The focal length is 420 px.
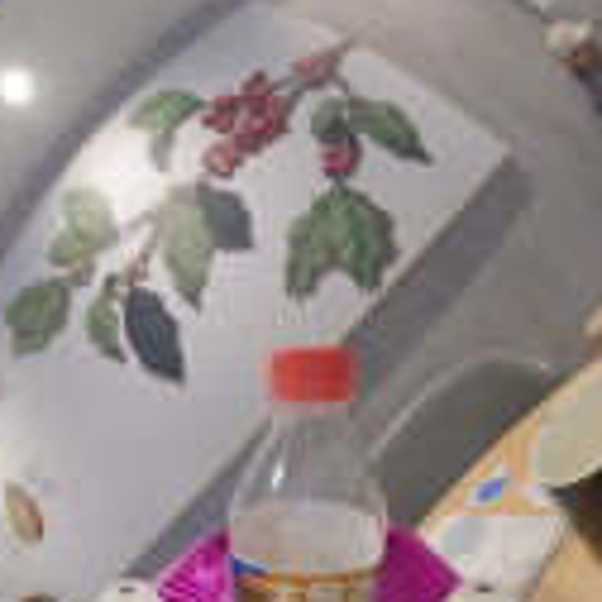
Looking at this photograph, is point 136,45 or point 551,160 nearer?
point 551,160

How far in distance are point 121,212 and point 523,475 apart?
1376 mm

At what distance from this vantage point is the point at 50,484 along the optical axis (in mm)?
1216

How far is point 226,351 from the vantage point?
1225mm

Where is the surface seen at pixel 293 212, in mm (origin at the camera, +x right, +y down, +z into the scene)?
(-22, -273, 1265)

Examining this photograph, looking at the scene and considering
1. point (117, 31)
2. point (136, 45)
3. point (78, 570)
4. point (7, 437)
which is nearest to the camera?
point (78, 570)

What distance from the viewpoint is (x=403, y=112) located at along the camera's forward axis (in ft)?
4.22

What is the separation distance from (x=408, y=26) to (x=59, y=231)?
157.5cm

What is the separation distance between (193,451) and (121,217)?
0.81 metres

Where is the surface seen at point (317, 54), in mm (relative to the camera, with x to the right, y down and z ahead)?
(55, -924, 1357)

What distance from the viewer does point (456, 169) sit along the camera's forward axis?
124.2 cm

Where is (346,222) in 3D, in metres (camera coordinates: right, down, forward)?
(0.135, -0.241, 1.246)

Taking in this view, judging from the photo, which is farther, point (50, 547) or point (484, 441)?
point (50, 547)

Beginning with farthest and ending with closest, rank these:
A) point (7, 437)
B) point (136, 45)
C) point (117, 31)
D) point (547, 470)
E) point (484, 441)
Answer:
point (136, 45), point (117, 31), point (7, 437), point (484, 441), point (547, 470)

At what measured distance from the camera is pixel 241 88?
135.9 cm

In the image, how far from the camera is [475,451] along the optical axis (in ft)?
3.19

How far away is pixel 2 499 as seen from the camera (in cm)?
122.6

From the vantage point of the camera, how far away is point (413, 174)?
125.1 cm

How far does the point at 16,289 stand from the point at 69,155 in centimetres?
58.2

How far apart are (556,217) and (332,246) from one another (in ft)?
2.63

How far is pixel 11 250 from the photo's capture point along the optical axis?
1.36 metres

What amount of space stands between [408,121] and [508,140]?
1.249ft
